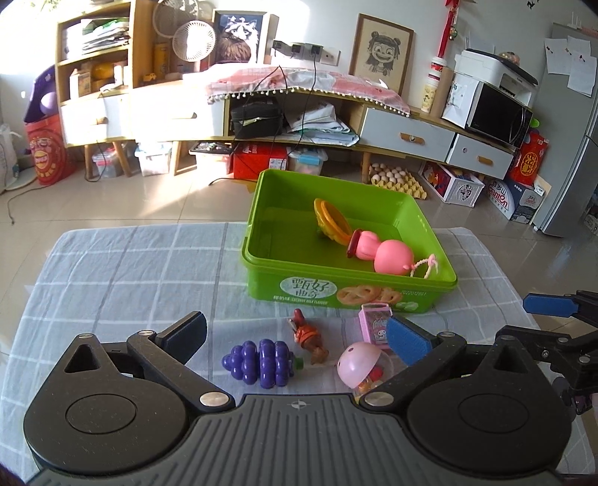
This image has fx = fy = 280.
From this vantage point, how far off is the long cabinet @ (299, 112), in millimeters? About 1085 millimeters
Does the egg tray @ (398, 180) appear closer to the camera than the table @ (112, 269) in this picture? No
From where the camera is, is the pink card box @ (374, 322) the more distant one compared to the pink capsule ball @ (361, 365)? Yes
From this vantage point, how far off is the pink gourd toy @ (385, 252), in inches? About 14 inches
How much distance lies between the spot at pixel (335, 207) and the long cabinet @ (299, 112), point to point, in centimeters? About 85 centimeters
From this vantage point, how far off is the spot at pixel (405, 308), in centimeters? About 33 centimeters
